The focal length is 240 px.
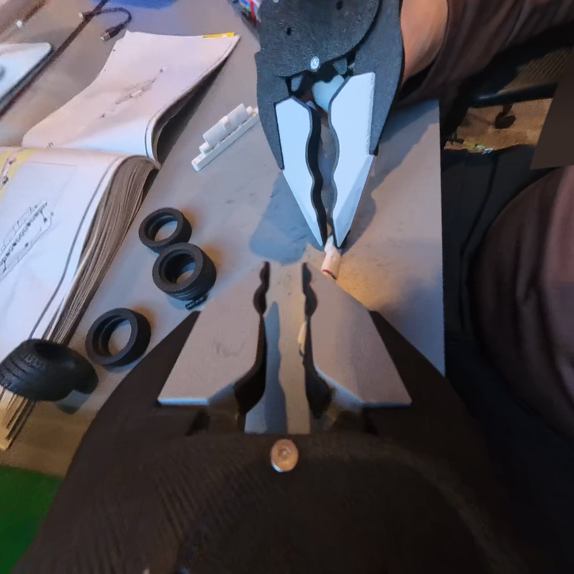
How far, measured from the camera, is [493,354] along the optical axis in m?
0.236

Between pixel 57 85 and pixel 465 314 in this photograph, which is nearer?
pixel 465 314

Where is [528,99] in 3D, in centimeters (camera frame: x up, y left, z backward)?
(19.2, -24.7, -24.7)

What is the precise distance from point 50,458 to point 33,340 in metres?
0.082

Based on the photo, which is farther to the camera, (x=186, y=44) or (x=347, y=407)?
(x=186, y=44)

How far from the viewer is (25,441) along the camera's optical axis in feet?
0.564

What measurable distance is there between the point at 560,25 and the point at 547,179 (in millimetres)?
144

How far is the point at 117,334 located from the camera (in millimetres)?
194

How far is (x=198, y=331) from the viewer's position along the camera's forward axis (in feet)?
0.278

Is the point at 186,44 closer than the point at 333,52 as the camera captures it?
No

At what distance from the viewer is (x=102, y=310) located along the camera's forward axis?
20.4 cm

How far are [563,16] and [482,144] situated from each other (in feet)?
3.563

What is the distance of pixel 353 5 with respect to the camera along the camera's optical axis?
0.410 ft

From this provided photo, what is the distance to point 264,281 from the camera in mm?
123

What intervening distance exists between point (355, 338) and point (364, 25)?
0.527ft

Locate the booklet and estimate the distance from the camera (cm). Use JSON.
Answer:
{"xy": [46, 217], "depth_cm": 20.8}

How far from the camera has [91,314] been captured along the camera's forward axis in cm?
20.5

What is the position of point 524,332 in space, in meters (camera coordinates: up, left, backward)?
(-0.038, -0.199, -0.202)
